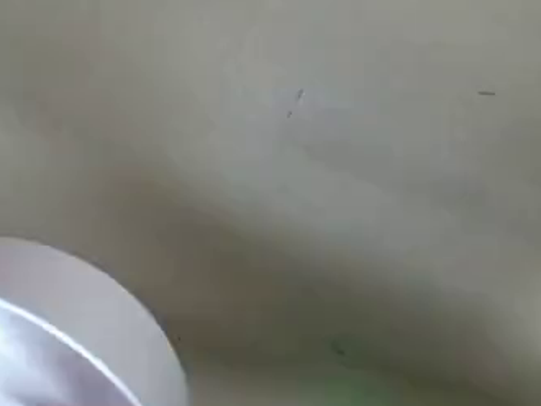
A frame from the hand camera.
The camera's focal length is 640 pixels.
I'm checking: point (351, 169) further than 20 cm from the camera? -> Yes
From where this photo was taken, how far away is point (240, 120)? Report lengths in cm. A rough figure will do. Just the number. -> 34
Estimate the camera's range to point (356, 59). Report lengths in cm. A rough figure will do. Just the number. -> 33
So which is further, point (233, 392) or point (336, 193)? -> point (233, 392)
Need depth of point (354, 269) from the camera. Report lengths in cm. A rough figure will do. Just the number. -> 41
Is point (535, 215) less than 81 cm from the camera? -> Yes
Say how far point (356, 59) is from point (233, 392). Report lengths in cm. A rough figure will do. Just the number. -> 26
